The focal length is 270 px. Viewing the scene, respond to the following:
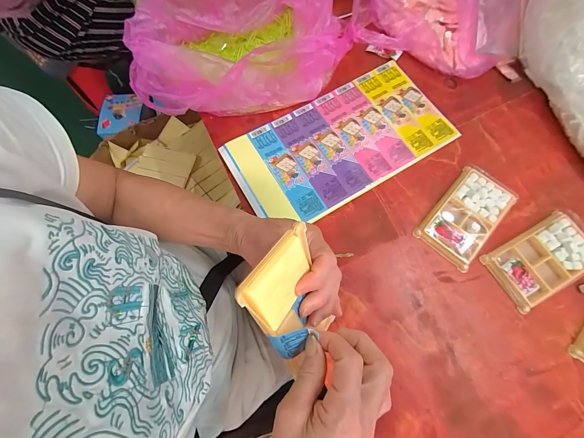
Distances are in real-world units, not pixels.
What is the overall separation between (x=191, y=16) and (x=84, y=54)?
68.1cm

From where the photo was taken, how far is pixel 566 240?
357 millimetres

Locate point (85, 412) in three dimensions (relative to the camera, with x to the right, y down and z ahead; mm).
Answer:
(-130, 122, 172)

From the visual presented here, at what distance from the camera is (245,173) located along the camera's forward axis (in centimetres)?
41.6

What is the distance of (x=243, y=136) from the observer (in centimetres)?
43.0

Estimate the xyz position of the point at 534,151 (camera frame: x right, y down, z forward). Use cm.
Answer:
(37.3, -10.4, 42.0)

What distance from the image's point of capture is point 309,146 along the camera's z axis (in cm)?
42.6

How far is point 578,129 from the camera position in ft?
1.334

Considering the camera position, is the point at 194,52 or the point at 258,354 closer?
the point at 194,52

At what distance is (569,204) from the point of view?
39.4cm

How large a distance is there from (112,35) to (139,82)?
0.603m

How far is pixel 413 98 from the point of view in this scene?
1.487 ft

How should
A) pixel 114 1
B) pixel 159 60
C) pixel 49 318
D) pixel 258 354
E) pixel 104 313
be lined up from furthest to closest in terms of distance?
1. pixel 114 1
2. pixel 258 354
3. pixel 159 60
4. pixel 104 313
5. pixel 49 318

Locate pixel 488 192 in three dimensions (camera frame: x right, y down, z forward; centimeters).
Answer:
(27.5, -3.7, 38.4)

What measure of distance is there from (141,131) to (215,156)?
27.0cm

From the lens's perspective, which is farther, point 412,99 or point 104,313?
point 412,99

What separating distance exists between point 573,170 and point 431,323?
32.4 centimetres

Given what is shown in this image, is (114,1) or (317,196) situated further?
(114,1)

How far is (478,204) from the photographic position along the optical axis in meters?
0.380

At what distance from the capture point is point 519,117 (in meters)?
0.443

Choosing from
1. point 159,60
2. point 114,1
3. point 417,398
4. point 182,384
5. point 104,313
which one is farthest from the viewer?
point 114,1

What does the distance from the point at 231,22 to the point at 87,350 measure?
502mm

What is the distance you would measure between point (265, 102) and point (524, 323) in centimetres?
46.7
